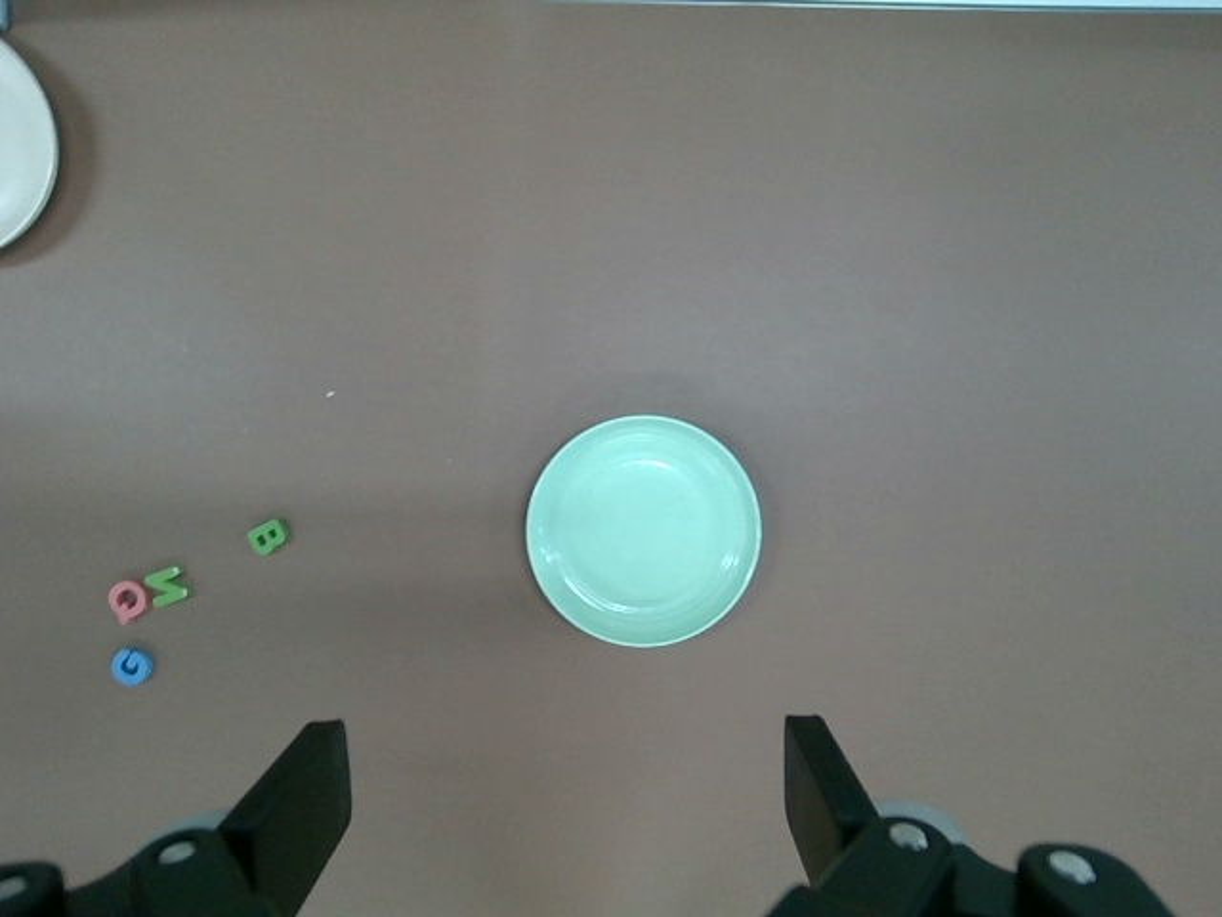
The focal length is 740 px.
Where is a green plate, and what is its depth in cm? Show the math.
Position in the image: (646, 533)
Endpoints: (526, 531), (760, 531)
Size in pixels = 760 - 526 = 234 px
True size: about 20.0 cm
Depth = focal length * true size / size in pixels = 740 * 20.0 / 234 = 63.2 cm
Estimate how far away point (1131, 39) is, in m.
0.619
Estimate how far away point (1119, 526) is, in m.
0.645
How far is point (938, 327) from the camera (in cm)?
63.6
